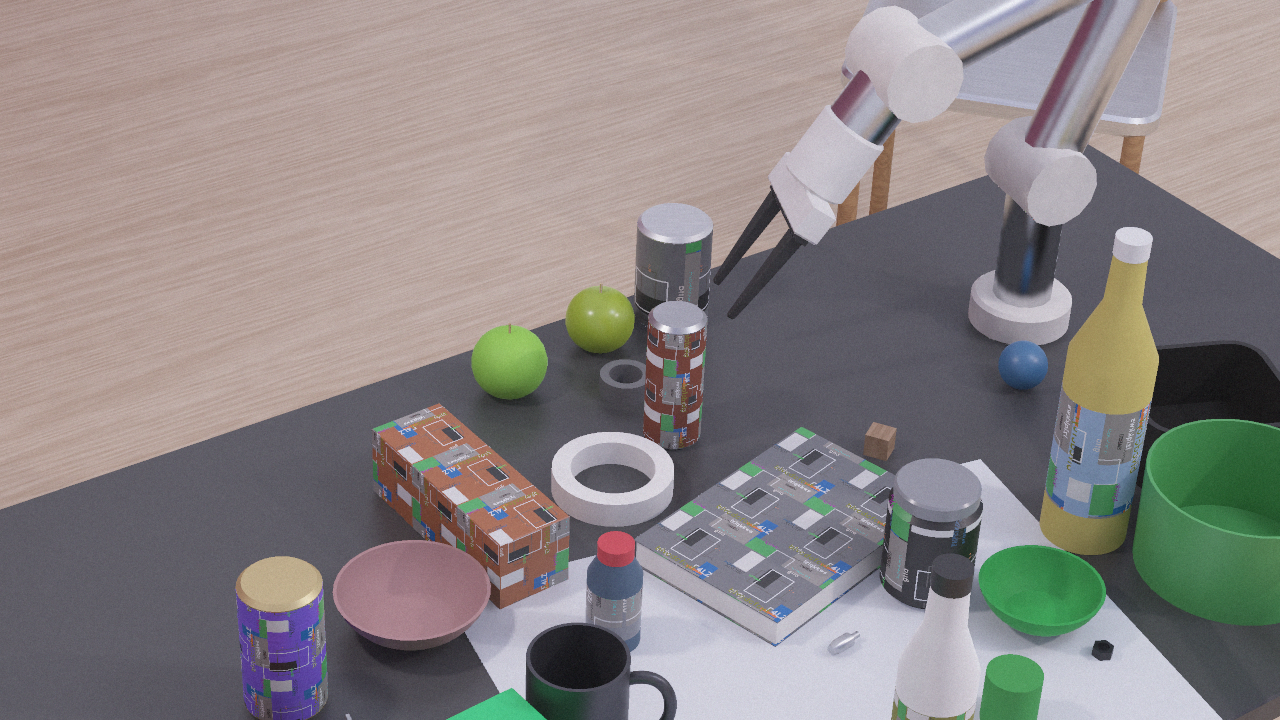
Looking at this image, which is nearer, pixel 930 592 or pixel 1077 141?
pixel 930 592

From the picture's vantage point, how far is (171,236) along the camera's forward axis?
12.325 feet

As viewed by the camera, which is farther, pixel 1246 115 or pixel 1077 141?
pixel 1246 115

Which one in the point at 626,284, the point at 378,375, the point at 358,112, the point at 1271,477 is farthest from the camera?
the point at 358,112

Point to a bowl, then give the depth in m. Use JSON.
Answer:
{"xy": [411, 593], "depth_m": 2.003}

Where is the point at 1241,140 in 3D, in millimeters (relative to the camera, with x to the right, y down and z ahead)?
(1043, -380, 4149)

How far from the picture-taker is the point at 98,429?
3.32 metres

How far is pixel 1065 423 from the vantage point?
6.675ft

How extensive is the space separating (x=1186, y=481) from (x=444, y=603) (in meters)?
0.67

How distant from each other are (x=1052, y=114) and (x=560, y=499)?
0.60m

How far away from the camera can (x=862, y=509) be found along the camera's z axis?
82.10 inches

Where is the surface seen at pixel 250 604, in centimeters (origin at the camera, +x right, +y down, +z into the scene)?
(-29.4, 18.5, 180.8)

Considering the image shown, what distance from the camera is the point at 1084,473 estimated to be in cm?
204.1

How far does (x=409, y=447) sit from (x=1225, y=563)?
69.5 cm

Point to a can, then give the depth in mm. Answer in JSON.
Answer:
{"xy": [672, 258], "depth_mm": 2303}

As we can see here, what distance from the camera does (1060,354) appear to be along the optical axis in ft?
7.71

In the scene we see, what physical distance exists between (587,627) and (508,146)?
2282mm

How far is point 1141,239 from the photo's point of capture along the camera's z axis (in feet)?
6.38

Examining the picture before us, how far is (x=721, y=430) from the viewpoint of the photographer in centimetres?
222.3
